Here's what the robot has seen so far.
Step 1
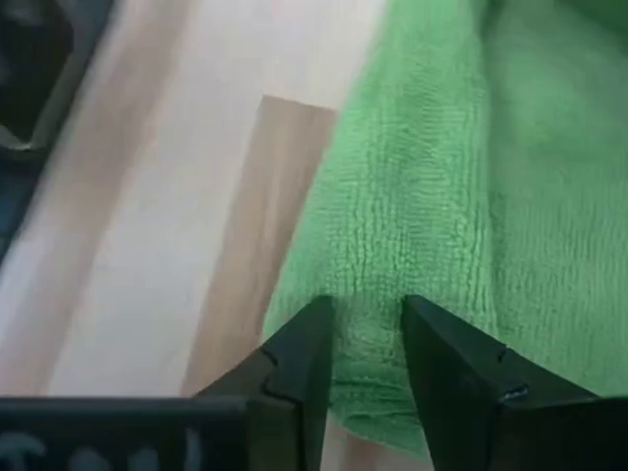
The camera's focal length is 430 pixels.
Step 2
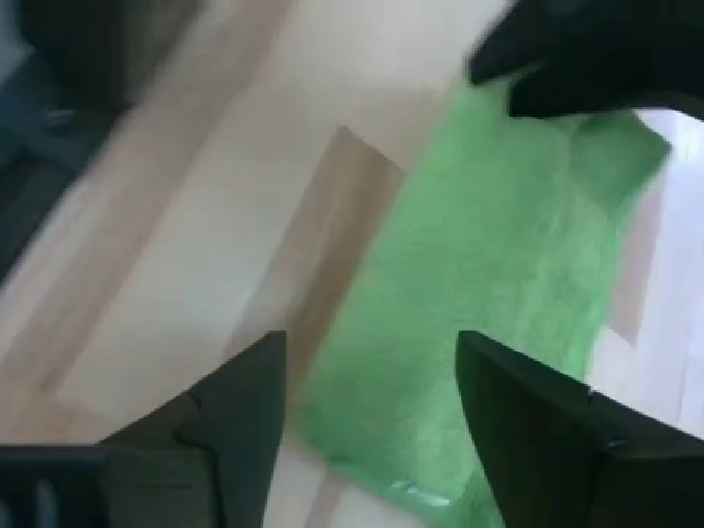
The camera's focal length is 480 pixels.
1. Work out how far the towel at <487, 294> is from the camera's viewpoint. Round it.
18 centimetres
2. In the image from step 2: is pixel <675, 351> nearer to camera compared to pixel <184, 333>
No
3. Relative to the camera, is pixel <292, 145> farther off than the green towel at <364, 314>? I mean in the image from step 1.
Yes
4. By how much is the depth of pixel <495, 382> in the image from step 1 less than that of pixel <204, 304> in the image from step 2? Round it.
7 centimetres
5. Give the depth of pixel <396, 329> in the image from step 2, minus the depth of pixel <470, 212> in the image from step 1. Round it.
4 centimetres
